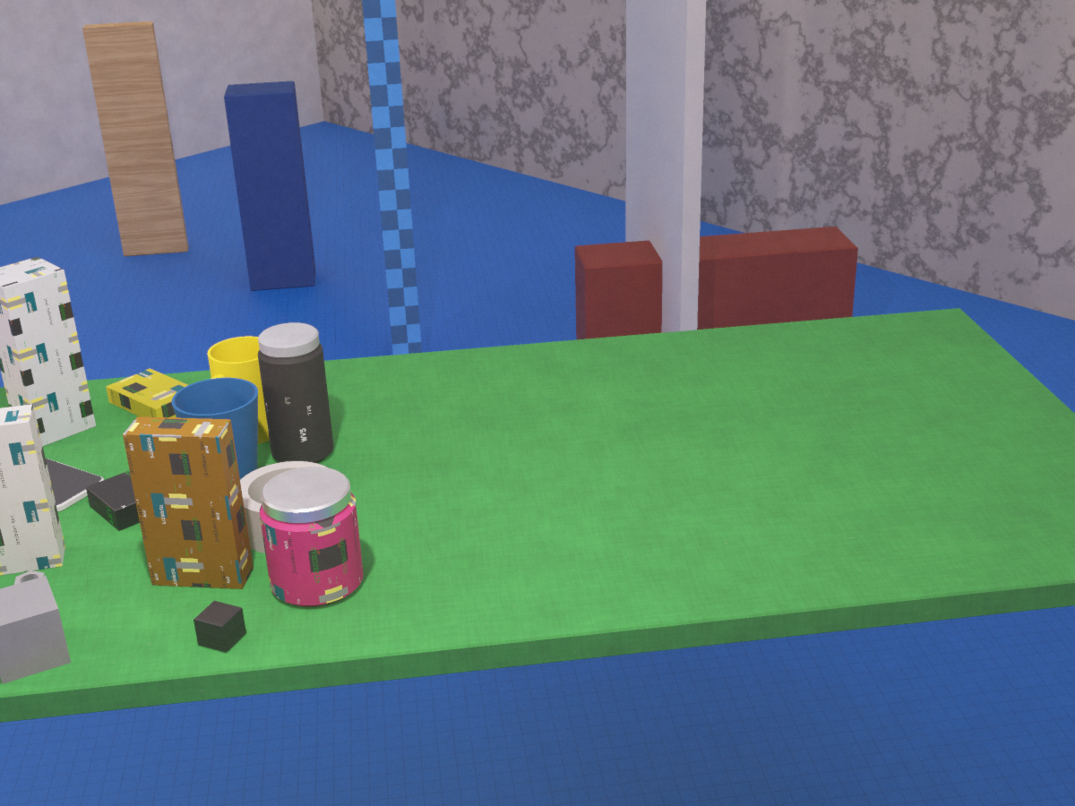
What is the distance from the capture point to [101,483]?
4.564ft

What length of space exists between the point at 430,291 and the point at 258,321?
1.533 ft

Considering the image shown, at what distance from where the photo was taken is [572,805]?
184.6 cm

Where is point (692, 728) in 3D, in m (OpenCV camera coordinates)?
(0.233, 0.489, 1.980)

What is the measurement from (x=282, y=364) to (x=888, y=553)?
64.9 cm

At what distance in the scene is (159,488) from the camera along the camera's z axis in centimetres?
121.1

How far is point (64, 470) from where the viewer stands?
145.3 cm

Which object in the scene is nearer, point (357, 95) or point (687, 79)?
point (687, 79)

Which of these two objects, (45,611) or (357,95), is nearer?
(45,611)

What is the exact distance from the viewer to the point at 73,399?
1.531 m

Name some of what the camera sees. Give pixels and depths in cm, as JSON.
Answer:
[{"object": "jar", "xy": [311, 536], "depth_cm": 118.4}]

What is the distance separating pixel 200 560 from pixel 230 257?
8.971 feet

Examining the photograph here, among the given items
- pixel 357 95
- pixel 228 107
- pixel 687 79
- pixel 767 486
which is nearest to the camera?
pixel 767 486

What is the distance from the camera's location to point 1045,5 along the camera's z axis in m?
3.057

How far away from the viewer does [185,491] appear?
3.966 feet

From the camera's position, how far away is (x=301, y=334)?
141.8 cm

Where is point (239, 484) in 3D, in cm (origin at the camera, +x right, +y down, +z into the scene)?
(-27.9, 7.7, 123.7)

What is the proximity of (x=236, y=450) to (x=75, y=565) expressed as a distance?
0.197 meters
